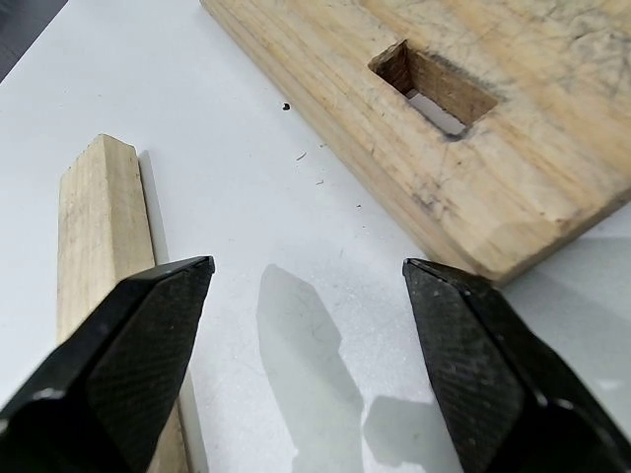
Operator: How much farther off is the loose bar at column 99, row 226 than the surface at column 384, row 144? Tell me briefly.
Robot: Roughly 3.7 cm farther from the camera.
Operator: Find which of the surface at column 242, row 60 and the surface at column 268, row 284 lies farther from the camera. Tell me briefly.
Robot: Probably the surface at column 242, row 60.
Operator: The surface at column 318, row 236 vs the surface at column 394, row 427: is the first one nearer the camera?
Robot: no
